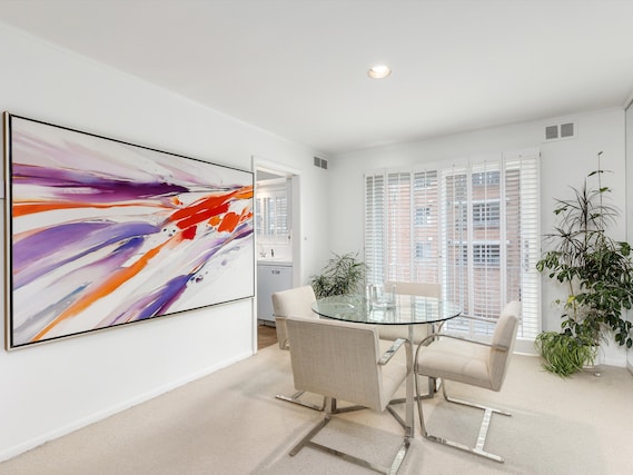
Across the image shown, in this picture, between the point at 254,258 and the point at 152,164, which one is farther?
the point at 254,258

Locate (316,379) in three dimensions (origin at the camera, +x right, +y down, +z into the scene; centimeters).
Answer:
(0, 85, 204)

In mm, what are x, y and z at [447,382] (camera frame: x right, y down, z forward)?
(1208, 1327, 3098)

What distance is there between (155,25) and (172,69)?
22.2 inches

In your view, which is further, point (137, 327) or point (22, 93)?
point (137, 327)

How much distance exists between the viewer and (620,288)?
300cm

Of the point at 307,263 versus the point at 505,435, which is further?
the point at 307,263

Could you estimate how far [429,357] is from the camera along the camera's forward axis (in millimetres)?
2358

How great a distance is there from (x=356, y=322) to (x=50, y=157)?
2.26 meters

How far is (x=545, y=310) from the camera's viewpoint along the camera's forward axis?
144 inches

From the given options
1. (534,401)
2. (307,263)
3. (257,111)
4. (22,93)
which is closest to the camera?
(22,93)

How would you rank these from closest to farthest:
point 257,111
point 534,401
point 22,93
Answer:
1. point 22,93
2. point 534,401
3. point 257,111

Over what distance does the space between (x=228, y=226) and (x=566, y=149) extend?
3662mm

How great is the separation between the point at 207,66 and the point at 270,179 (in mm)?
3084

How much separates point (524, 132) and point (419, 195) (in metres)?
1.33

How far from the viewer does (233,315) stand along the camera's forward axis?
12.0 ft

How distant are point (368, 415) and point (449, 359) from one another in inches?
29.4

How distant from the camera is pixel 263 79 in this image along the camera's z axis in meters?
2.76

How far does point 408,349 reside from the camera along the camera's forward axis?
2.20 meters

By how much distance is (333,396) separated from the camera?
2.01 metres

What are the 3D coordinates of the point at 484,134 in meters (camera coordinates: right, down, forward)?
(2.00, -1.23, 4.00)

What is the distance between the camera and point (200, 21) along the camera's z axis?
204 centimetres

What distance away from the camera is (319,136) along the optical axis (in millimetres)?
4283
